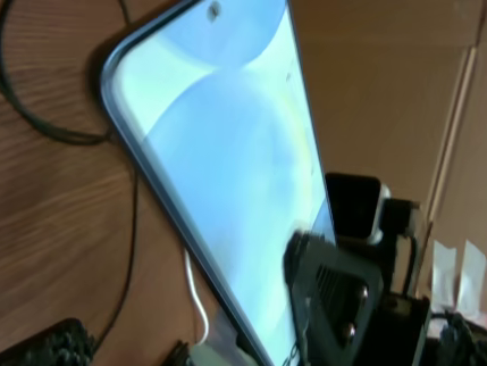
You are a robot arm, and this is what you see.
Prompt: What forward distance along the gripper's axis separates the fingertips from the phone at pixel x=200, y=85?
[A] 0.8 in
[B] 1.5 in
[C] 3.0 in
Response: [A]

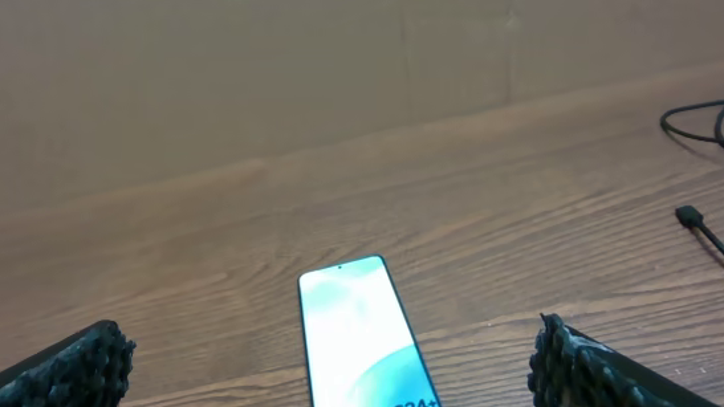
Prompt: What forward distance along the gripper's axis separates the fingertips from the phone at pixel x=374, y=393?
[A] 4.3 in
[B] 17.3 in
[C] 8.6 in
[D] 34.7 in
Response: [A]

